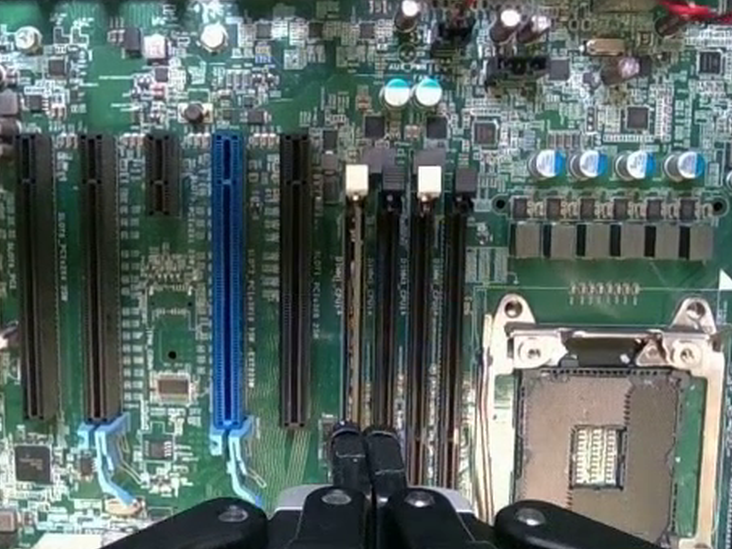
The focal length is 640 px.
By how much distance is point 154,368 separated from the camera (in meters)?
0.199

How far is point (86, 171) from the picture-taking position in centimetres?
18.1

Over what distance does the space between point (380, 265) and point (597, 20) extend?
9.8 centimetres

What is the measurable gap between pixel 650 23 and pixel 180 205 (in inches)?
6.00

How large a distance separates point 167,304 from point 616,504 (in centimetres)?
15.6

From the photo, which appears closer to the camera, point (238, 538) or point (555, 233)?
point (238, 538)

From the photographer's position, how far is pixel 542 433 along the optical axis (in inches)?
8.11

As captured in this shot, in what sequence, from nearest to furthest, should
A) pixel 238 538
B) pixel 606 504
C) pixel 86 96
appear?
pixel 238 538 < pixel 86 96 < pixel 606 504

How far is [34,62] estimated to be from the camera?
0.611ft

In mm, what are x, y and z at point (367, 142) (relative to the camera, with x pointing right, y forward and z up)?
(0, 195, 40)

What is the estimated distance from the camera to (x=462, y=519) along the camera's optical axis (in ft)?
0.373

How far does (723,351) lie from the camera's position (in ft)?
0.682

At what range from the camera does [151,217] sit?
0.193m

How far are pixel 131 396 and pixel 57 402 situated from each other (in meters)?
0.024

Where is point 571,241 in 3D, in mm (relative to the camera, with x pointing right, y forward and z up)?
(61, 195, 10)

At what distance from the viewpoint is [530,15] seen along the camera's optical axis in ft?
0.632

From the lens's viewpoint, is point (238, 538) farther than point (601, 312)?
No

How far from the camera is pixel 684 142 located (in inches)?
7.88

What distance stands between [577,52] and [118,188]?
14.6 cm

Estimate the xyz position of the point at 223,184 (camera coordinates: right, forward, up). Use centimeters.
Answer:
(-4.2, 18.6, 2.7)

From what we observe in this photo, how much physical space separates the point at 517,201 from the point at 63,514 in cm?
17.8

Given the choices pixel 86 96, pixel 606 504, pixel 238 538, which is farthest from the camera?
pixel 606 504
